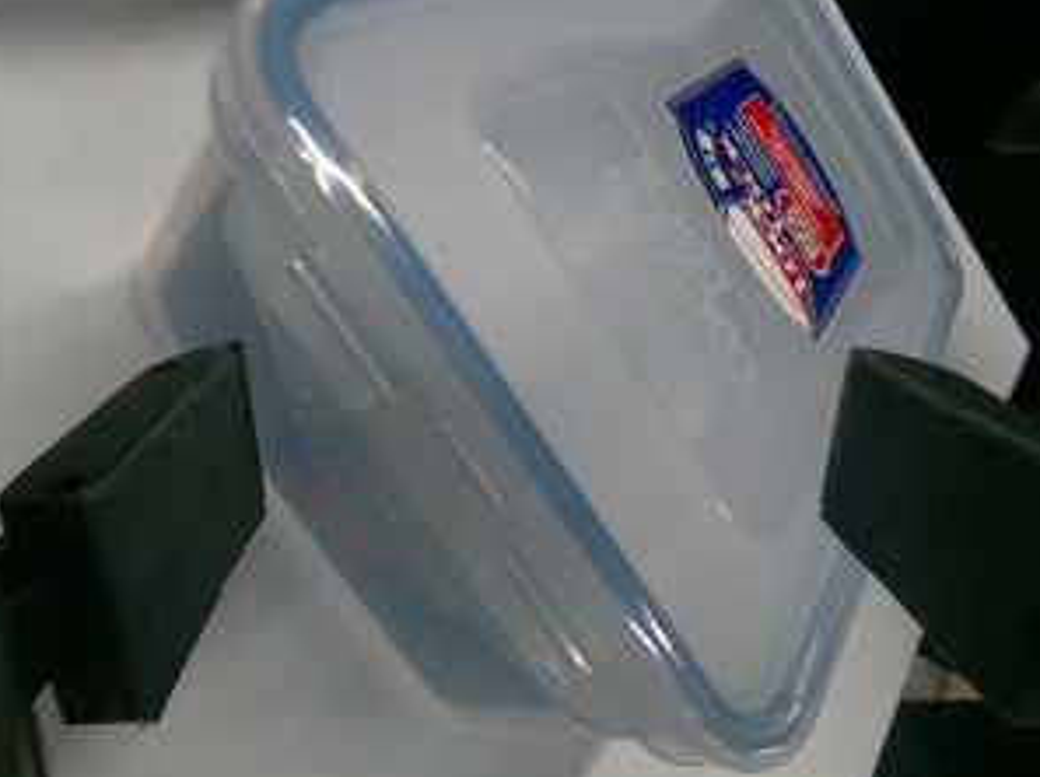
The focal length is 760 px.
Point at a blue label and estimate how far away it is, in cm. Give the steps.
Position in the image: (775, 197)
Edge pixels: (707, 82), (836, 306)
Span in the image = √((836 − 707)² + (306 − 82)²) = 258 px
Real span ≈ 5.0 cm
Depth = focal length × real span / span in the image = 760 × 5.0 / 258 = 14.7 cm
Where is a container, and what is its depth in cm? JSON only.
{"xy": [583, 225], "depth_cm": 10.7}
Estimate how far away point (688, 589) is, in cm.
10.1
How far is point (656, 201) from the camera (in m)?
0.118
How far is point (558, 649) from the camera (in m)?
0.099
